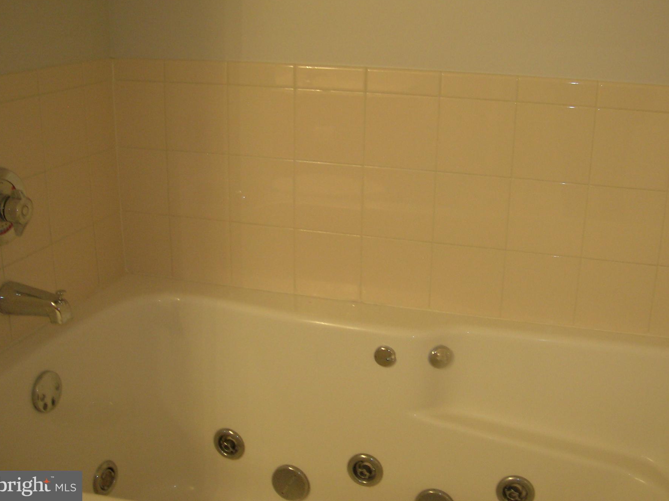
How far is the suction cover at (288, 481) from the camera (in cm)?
164.1
